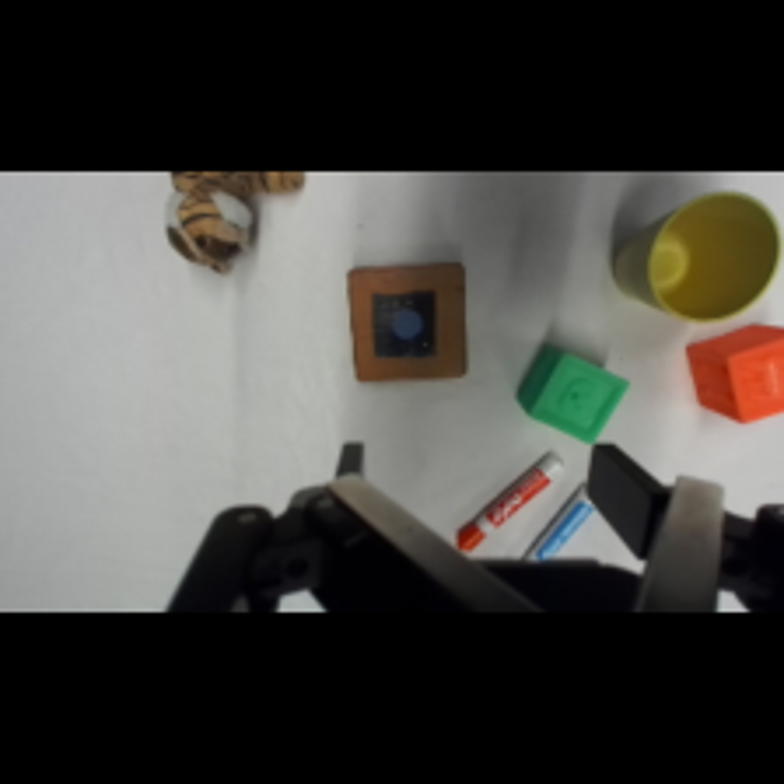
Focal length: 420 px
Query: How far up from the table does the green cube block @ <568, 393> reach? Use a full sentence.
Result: In this pose, the height of the green cube block @ <568, 393> is 4.8 centimeters.
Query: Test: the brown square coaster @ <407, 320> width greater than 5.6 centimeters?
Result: Yep
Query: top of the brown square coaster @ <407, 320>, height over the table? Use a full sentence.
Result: Measured up from the table, the highest point of the brown square coaster @ <407, 320> is at 3.7 centimeters.
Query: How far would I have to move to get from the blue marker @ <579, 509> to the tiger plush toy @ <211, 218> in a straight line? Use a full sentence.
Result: The tiger plush toy @ <211, 218> lies at a distance from the blue marker @ <579, 509> of about 38.5 centimeters.
